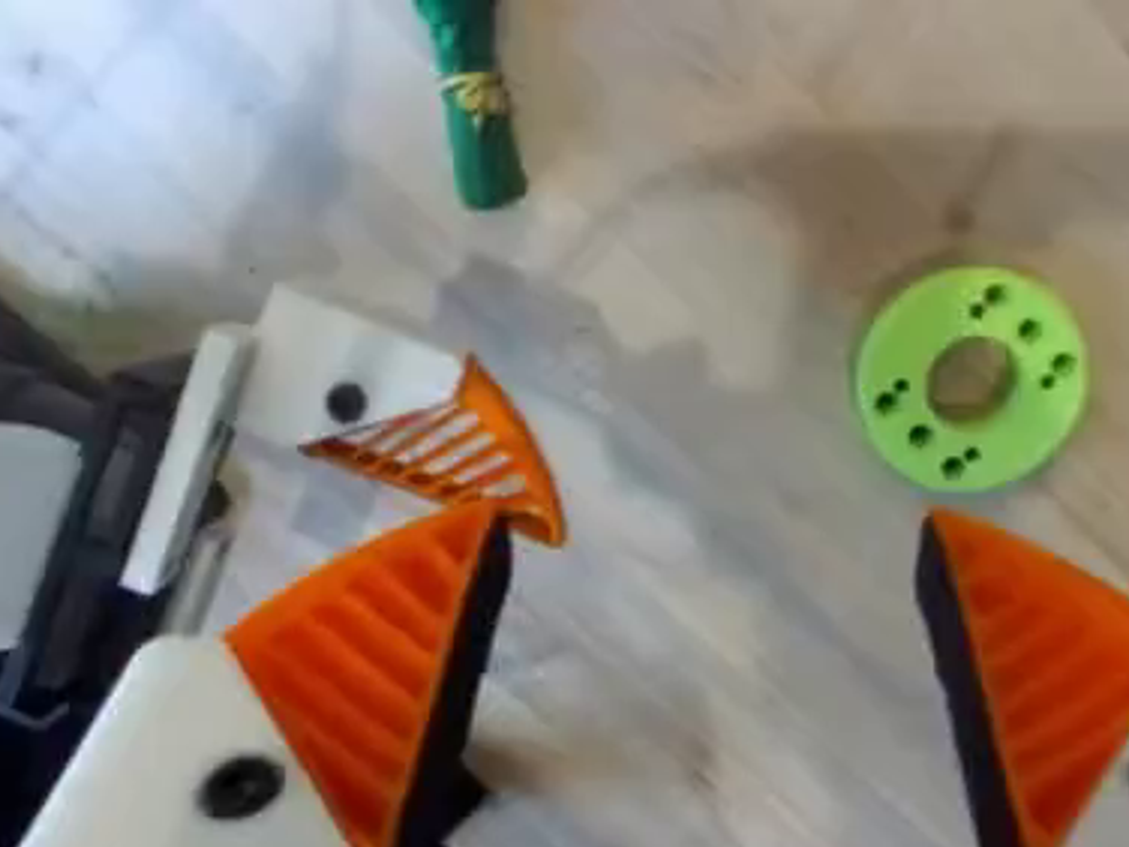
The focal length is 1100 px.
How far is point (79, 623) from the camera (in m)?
0.287
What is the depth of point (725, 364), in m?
0.452
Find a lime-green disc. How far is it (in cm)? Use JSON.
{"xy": [974, 301], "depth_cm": 42.0}
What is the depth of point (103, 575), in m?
0.285
